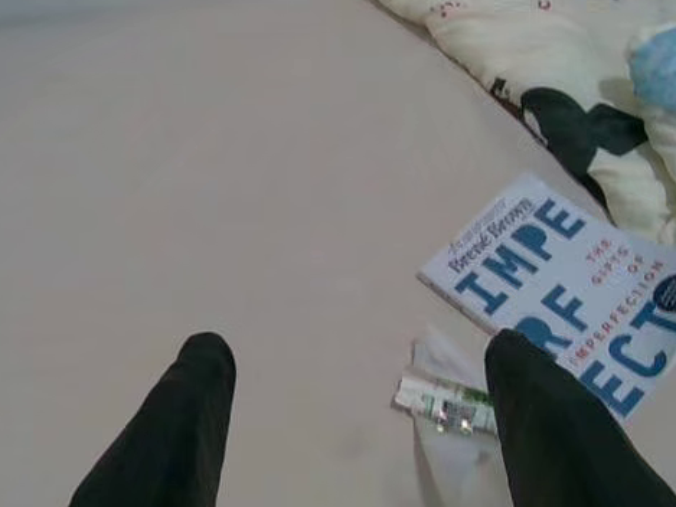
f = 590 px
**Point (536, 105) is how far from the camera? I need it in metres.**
0.609

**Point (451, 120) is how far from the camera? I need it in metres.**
0.649

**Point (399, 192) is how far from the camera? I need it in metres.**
0.561

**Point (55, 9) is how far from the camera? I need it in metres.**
0.809

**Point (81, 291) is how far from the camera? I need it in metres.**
0.484

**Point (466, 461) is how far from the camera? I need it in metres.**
0.386

